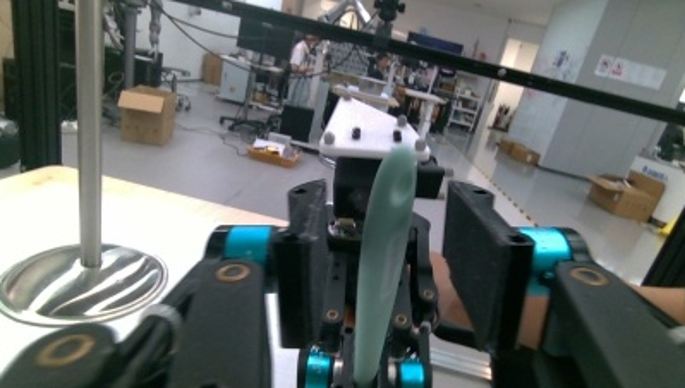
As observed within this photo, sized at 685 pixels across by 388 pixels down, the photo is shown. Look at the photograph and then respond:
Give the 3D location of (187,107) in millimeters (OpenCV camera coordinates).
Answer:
(-1508, -848, 3644)

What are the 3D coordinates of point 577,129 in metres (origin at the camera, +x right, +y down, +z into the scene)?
(2.757, -0.755, 4.278)

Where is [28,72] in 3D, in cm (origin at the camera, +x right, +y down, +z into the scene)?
(-91.0, -35.1, 108.3)

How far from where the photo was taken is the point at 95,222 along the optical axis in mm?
364

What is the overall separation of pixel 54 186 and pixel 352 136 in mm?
584

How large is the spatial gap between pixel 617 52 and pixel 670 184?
164.2 centimetres

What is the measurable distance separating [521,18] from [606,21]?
97.1 centimetres

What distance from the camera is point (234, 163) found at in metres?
2.620

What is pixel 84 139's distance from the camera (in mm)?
331

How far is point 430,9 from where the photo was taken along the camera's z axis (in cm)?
466.1

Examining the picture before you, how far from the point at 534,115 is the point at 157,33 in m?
4.311

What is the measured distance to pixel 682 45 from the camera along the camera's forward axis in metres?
4.033

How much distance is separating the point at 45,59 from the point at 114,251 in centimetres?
101.8

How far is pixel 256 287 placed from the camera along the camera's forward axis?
6.8 cm

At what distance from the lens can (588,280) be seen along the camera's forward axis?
66 millimetres

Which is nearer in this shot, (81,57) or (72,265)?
(81,57)

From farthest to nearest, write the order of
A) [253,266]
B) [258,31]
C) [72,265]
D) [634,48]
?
[634,48], [258,31], [72,265], [253,266]

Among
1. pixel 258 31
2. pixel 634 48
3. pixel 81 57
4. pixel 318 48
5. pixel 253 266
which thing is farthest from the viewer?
pixel 634 48

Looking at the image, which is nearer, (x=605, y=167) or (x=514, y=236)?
(x=514, y=236)

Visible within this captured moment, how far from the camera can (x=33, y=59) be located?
3.529ft

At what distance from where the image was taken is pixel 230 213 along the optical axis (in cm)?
61.4

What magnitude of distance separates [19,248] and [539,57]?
5.717 metres

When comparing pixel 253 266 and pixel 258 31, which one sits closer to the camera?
pixel 253 266
